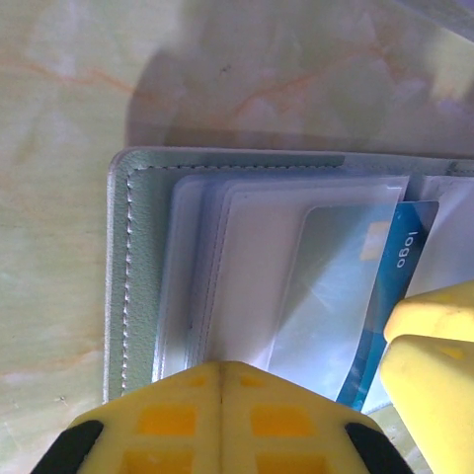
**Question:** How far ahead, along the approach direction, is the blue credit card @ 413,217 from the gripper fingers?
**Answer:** 33 mm

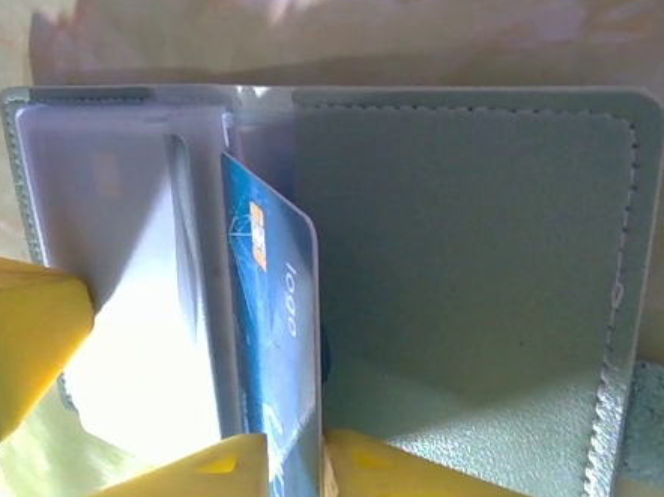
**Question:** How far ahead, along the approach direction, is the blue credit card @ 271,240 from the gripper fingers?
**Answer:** 21 mm

